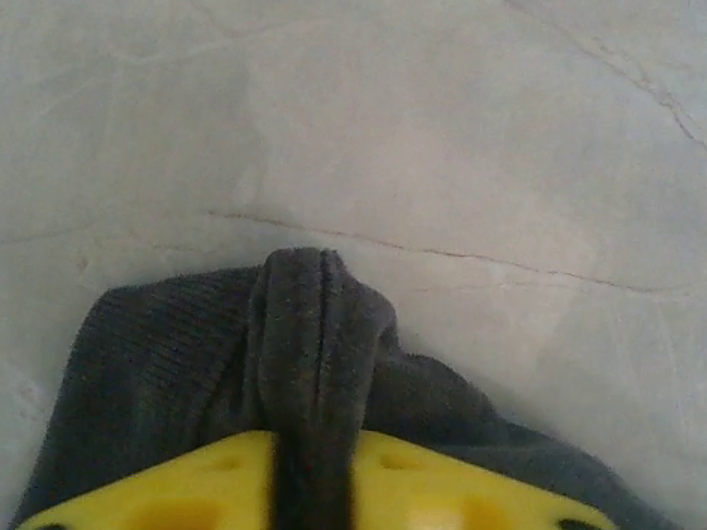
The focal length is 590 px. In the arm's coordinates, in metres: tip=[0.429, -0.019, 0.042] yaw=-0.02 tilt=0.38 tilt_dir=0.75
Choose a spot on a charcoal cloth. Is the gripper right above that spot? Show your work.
Charcoal cloth: at (311, 344)
Where the gripper would land: (310, 462)
Gap right in the image ≈ 0.000 m
Gap up in the image ≈ 0.021 m
Image right, in the arm's axes = (cos(yaw), sin(yaw)) = (cos(-0.02), sin(-0.02)) = (1.000, -0.020)
Image up, in the arm's axes = (-sin(yaw), cos(yaw)) = (0.020, 1.000)
Move = gap right × image right + gap up × image up = 0.000 × (1.000, -0.020) + 0.021 × (0.020, 1.000) = (0.000, 0.021) m
New position = tip + move = (0.429, -0.019) + (0.000, 0.021) = (0.429, 0.002) m
Distance to move = √(0.000² + 0.021²) = 0.021 m
Lined up (within 0.02 m)? 0.021 ≥ 0.02, so no
